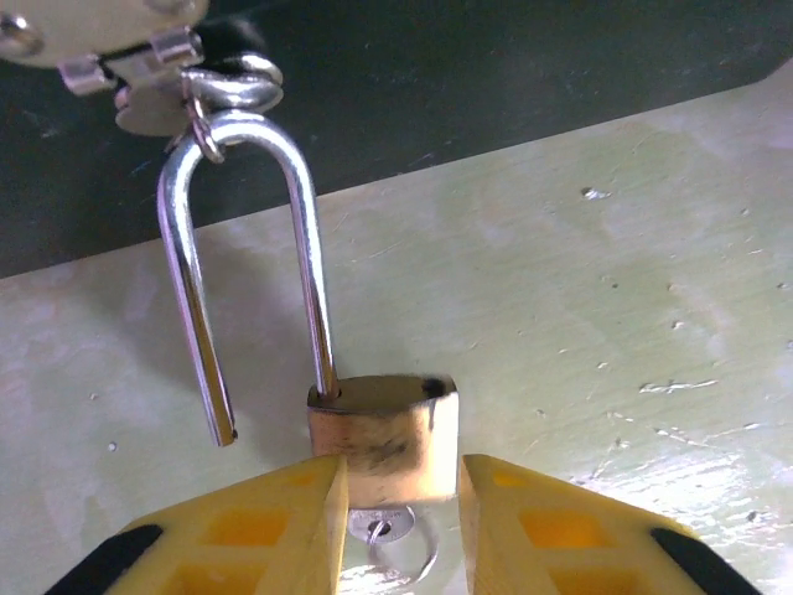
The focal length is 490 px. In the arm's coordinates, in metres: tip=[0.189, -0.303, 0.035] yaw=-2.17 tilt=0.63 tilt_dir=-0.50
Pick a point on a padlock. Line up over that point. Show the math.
Padlock: at (384, 428)
Where the gripper would land: (403, 446)
Offset right in the image ≈ -0.004 m
Offset up in the image ≈ 0.004 m
Image right, in the arm's axes = (cos(yaw), sin(yaw)) = (cos(-2.17), sin(-2.17)) = (-0.564, -0.826)
Image up, in the arm's axes = (-sin(yaw), cos(yaw)) = (0.826, -0.564)
Move = offset right × image right + offset up × image up = -0.004 × (-0.564, -0.826) + 0.004 × (0.826, -0.564) = (0.006, 0.001) m
Target = tip + move = (0.189, -0.303) + (0.006, 0.001) = (0.195, -0.302) m
Distance to move = √(0.006² + 0.001²) = 0.006 m
Lined up before the move (within 0.02 m)? 0.006 < 0.02, so yes
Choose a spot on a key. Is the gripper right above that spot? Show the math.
Key: at (377, 532)
Where the gripper would land: (403, 446)
Offset right in the image ≈ -0.006 m
Offset up in the image ≈ -0.023 m
Image right, in the arm's axes = (cos(yaw), sin(yaw)) = (cos(-2.17), sin(-2.17)) = (-0.564, -0.826)
Image up, in the arm's axes = (-sin(yaw), cos(yaw)) = (0.826, -0.564)
Move = offset right × image right + offset up × image up = -0.006 × (-0.564, -0.826) + (-0.023) × (0.826, -0.564) = (-0.016, 0.018) m
Target = tip + move = (0.189, -0.303) + (-0.016, 0.018) = (0.173, -0.285) m
Distance to move = √((-0.016)² + 0.018²) = 0.024 m
Lined up (within 0.02 m)? 0.024 ≥ 0.02, so no
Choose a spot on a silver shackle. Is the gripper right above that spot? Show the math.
Silver shackle: at (187, 285)
Where the gripper would land: (403, 446)
Offset right in the image ≈ -0.029 m
Offset up in the image ≈ 0.029 m
Image right, in the arm's axes = (cos(yaw), sin(yaw)) = (cos(-2.17), sin(-2.17)) = (-0.564, -0.826)
Image up, in the arm's axes = (-sin(yaw), cos(yaw)) = (0.826, -0.564)
Move = offset right × image right + offset up × image up = -0.029 × (-0.564, -0.826) + 0.029 × (0.826, -0.564) = (0.040, 0.008) m
Target = tip + move = (0.189, -0.303) + (0.040, 0.008) = (0.229, -0.295) m
Distance to move = √(0.040² + 0.008²) = 0.041 m
Lined up (within 0.02 m)? 0.041 ≥ 0.02, so no
